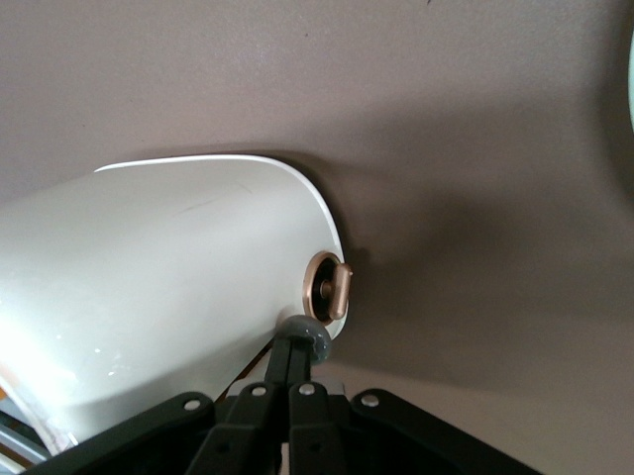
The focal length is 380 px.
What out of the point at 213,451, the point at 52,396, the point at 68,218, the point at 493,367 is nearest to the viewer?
the point at 213,451

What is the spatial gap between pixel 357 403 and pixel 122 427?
0.06m

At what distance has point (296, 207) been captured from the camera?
7.67 inches

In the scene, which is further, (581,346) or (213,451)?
(581,346)

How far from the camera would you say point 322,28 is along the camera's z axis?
18.7 centimetres

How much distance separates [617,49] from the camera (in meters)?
0.14

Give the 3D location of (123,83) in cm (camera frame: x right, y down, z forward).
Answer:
(-13.7, -10.7, 26.2)

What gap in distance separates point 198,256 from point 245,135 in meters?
0.11

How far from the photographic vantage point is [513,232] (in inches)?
7.34

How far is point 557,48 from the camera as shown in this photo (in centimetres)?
14.9

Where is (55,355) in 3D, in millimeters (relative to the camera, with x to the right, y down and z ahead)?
(-77, 34, 110)

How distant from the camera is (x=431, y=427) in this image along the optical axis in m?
0.09

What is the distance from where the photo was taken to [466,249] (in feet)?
0.66

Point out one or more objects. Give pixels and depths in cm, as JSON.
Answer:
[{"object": "small grey toaster button", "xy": [340, 290], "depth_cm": 19.7}]

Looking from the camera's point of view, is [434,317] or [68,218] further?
[434,317]

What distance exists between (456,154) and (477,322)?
0.10 metres

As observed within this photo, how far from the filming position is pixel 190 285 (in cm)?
13.6

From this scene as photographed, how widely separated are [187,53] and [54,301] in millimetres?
172
